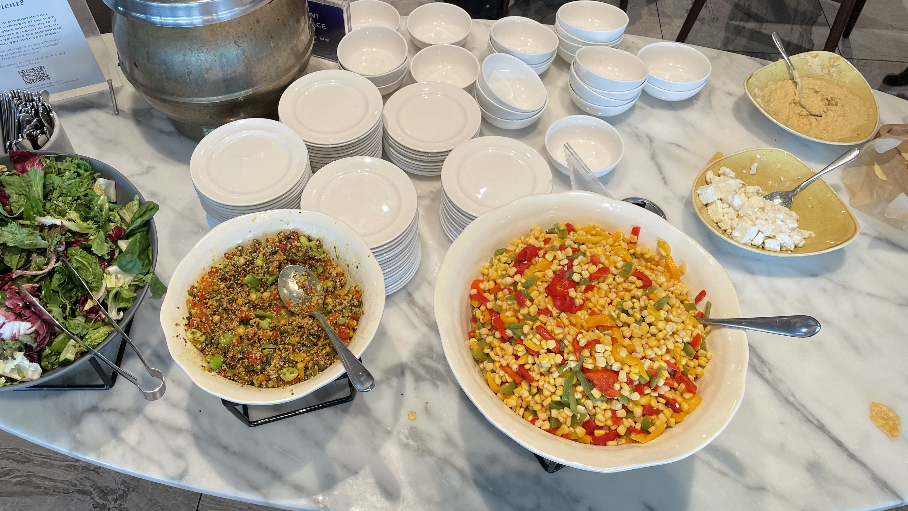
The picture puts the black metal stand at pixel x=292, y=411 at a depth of 97 cm.
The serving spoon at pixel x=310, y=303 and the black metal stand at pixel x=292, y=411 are 14 cm apart.
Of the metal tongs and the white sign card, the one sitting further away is the white sign card.
